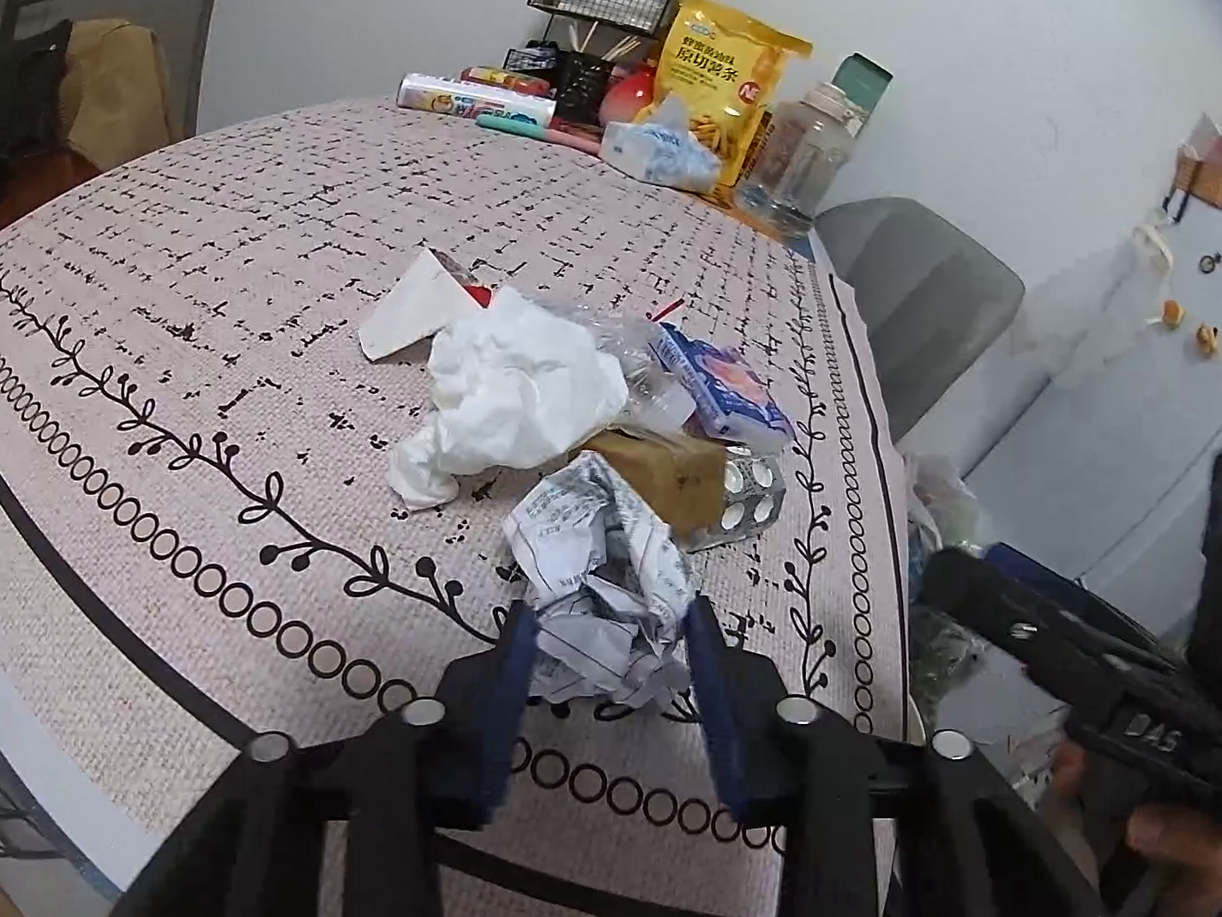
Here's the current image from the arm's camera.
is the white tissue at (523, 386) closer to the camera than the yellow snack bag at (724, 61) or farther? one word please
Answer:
closer
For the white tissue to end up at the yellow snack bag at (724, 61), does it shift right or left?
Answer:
right
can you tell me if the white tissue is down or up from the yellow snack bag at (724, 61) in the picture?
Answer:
down
